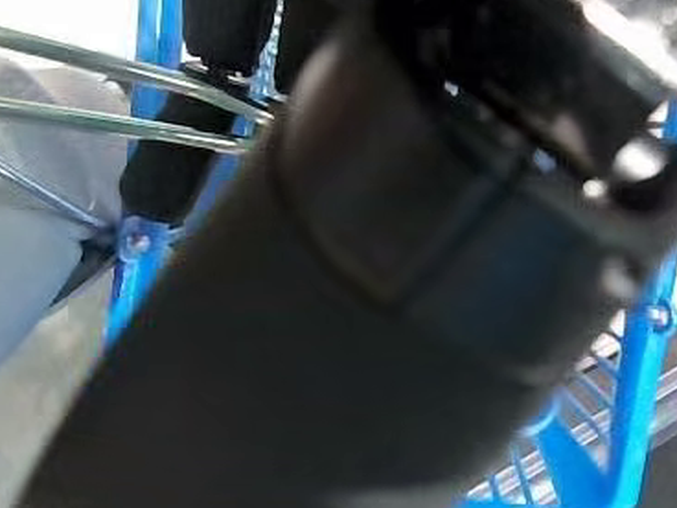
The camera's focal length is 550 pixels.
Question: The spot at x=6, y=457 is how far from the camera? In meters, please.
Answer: It's about 0.571 meters away.

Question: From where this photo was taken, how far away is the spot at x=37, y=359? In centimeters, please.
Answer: About 55.4 centimeters.

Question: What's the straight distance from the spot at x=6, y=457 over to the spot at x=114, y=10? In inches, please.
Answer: They're about 16.3 inches apart.

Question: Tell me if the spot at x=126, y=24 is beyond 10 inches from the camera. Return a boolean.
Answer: true

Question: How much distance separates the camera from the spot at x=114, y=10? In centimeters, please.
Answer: About 49.3 centimeters from the camera.

